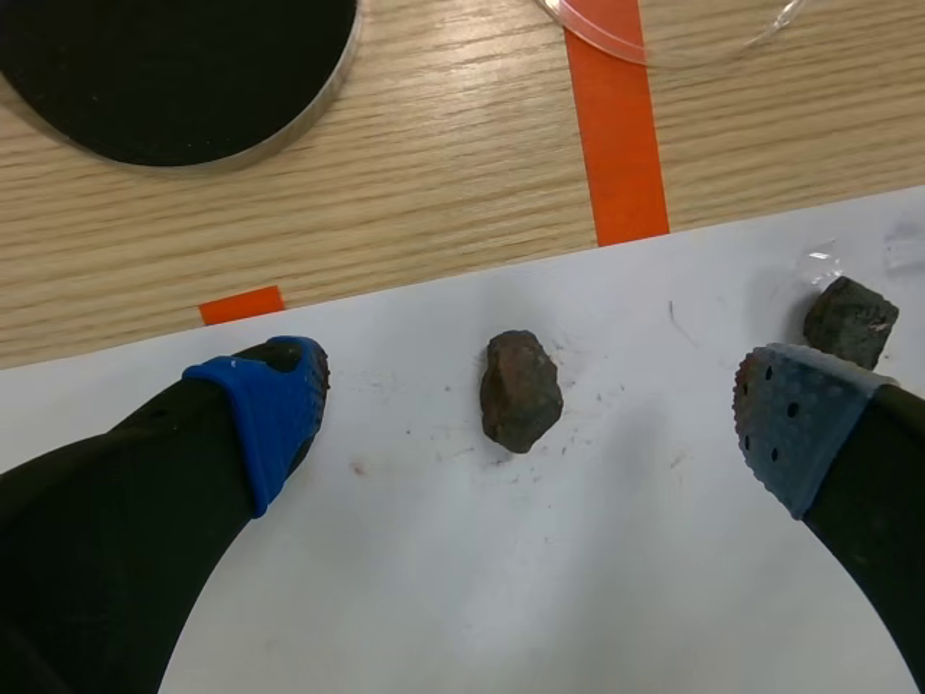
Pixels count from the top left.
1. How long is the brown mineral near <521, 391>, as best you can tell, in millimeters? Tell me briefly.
Somewhere around 30 mm.
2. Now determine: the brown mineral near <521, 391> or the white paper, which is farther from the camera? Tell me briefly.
The white paper lies farther out.
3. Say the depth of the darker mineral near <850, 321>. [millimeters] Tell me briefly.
Roughly 141 mm.
